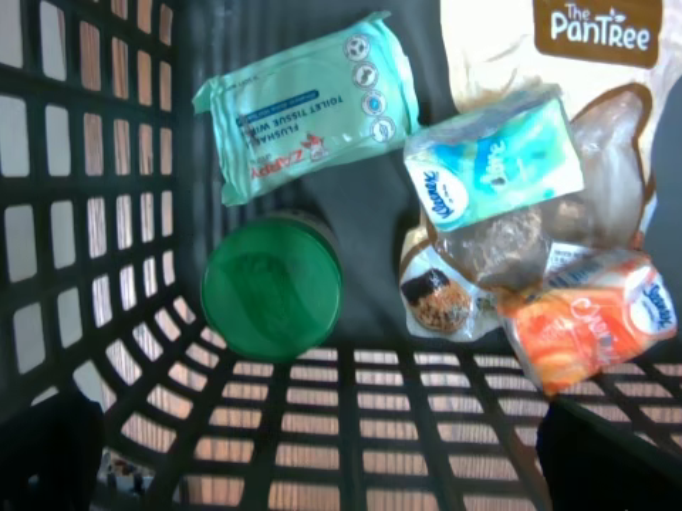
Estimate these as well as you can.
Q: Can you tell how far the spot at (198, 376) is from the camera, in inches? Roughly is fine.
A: 9in
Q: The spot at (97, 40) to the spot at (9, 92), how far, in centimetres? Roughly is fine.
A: 6cm
